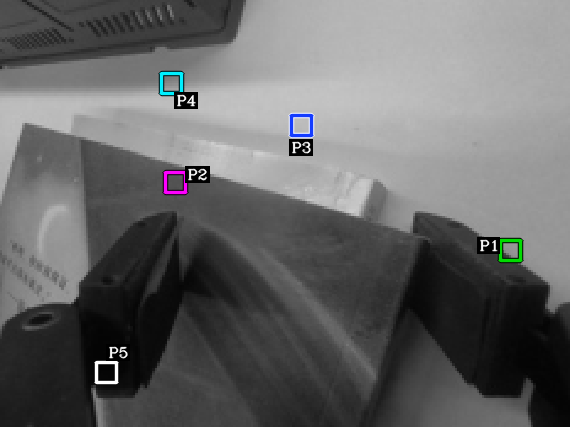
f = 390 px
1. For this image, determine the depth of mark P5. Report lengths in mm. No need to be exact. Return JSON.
{"value_mm": 65}
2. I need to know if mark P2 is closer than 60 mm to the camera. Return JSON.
{"value": false}
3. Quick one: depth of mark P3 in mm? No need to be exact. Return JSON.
{"value_mm": 133}
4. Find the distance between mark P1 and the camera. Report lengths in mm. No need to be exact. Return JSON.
{"value_mm": 98}
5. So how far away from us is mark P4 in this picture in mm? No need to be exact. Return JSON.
{"value_mm": 170}
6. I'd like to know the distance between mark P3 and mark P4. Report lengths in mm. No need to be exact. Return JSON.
{"value_mm": 73}
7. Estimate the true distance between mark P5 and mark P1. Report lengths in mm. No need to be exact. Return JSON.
{"value_mm": 94}
